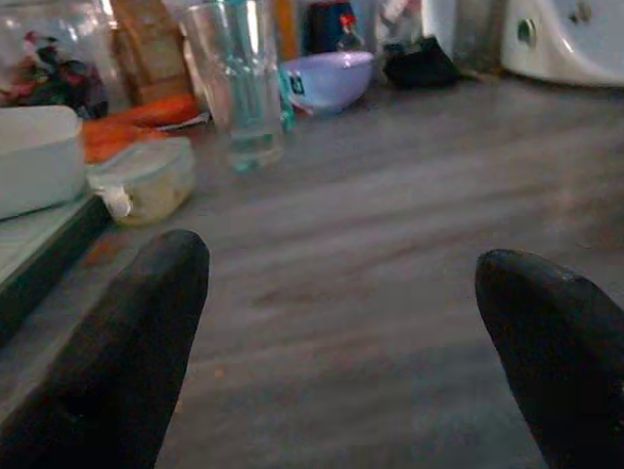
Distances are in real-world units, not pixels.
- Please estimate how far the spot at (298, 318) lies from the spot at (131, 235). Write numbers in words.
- one hundred seventy-two millimetres
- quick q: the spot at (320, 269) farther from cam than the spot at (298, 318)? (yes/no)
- yes
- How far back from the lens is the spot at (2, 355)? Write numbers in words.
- two hundred nine millimetres
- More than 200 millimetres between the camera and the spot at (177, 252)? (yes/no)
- no
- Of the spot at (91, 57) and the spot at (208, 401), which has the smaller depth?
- the spot at (208, 401)
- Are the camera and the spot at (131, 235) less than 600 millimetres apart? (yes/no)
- yes
